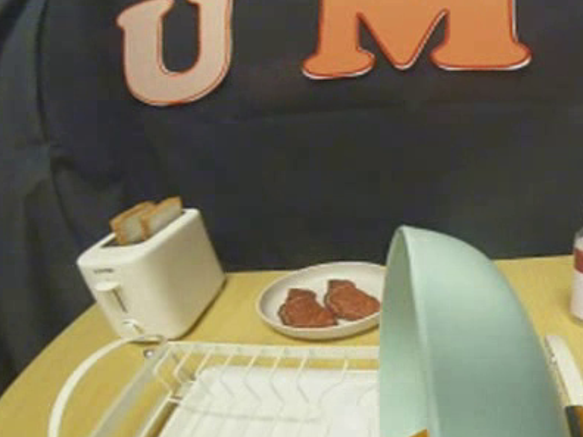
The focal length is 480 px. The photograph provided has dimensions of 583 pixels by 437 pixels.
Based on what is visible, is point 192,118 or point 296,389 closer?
point 296,389

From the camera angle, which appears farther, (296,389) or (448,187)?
(448,187)

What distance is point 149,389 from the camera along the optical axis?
1.694ft

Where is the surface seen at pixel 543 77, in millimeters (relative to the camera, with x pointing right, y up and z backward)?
(332, 237, -581)

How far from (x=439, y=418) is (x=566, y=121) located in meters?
0.66

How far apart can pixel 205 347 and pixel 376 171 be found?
1.289ft

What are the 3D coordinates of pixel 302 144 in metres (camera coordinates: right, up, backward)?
(0.012, 0.128, -0.746)

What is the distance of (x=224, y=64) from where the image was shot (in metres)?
0.74

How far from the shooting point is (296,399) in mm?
456

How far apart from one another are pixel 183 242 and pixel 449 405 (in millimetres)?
618

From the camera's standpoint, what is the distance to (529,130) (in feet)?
2.02

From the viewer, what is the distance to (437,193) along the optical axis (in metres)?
0.70

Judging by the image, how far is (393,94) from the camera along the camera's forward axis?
0.67 m

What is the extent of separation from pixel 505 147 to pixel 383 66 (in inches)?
8.88

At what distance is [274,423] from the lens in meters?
0.43

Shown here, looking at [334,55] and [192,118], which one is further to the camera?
[192,118]

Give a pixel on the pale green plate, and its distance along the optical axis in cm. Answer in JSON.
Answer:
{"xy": [477, 436], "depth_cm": 7.4}

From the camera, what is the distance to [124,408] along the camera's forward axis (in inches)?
16.60
